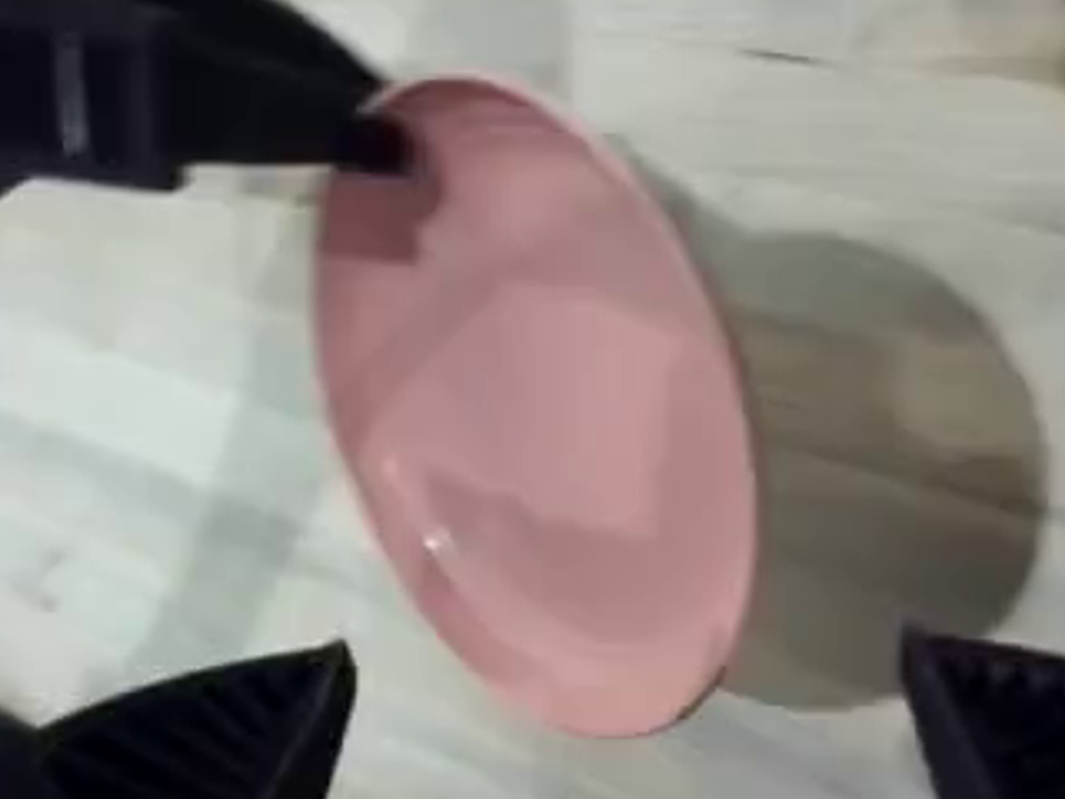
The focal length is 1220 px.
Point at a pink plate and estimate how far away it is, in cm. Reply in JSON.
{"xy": [534, 387], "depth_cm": 32.7}
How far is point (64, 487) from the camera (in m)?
0.642
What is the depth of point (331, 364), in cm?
35.8
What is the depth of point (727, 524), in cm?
27.3
